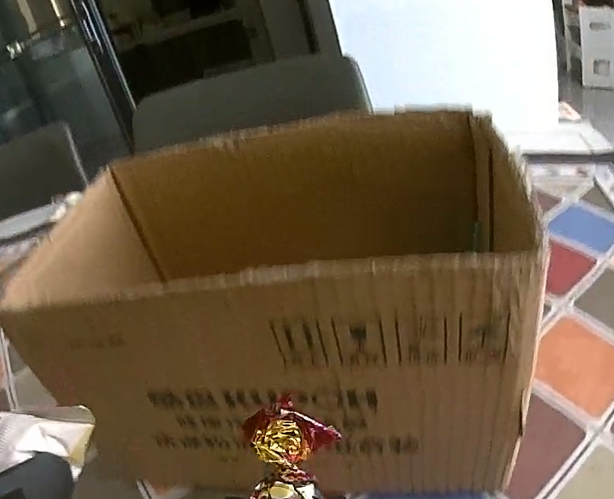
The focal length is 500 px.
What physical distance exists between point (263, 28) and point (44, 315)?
61.58 inches

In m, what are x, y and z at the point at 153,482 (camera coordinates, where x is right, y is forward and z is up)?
(-0.094, 0.267, -0.138)

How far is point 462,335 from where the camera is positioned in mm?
158

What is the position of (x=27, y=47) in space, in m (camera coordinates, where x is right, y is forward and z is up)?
(-0.966, 1.502, 0.800)

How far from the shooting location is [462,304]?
151 mm

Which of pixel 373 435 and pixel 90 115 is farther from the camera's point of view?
pixel 90 115

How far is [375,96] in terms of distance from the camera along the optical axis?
137.3 centimetres

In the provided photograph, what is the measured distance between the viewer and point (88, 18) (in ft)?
4.60

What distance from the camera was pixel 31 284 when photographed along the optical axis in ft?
0.73

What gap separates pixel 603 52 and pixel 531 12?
2278 mm

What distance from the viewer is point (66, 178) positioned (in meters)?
0.88

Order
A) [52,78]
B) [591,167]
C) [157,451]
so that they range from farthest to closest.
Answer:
1. [52,78]
2. [591,167]
3. [157,451]

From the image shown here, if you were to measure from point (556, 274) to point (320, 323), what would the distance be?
0.878 ft

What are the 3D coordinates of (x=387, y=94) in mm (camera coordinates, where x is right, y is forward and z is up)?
(226, 1365, 451)

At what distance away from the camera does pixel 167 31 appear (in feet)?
10.30

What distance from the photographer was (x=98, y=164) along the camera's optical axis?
5.780 feet

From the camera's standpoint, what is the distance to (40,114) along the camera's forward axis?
5.453 ft

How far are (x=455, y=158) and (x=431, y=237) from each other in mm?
55

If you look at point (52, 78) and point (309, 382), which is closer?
point (309, 382)

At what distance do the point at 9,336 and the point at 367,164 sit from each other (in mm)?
209

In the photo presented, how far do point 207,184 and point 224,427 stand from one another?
0.15 m

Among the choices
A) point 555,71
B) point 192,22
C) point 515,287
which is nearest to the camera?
point 515,287
